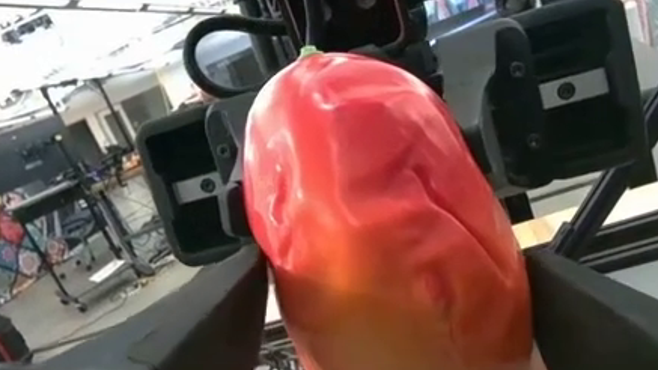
The 3D distance between pixel x=104, y=47 and pixel x=539, y=119 comes to 5.35 m.
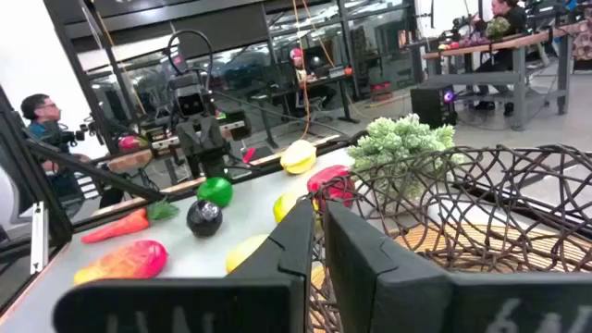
The 3D distance between pixel x=465, y=40 and pixel x=378, y=205 comes to 3.69 m.
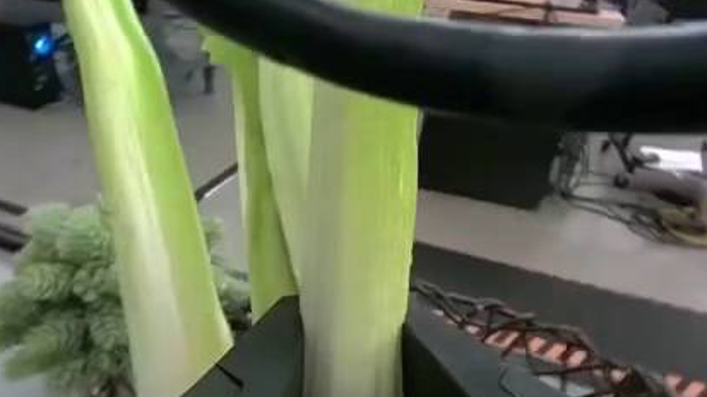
The 3D distance between pixel x=353, y=142 and pixel x=690, y=262 comes to 2.70 m.
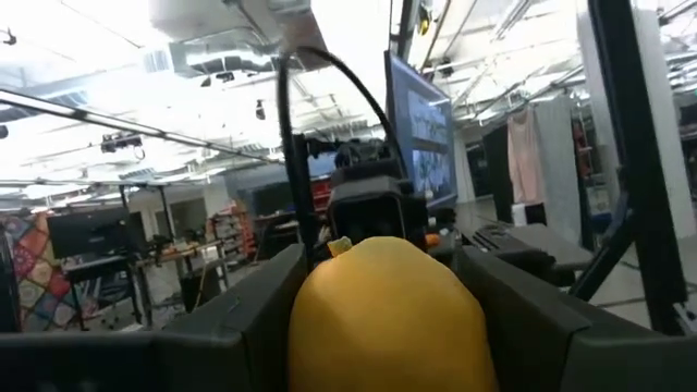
The 3D distance between pixel x=46, y=322 and pixel x=652, y=38 comes to 7.23 m.
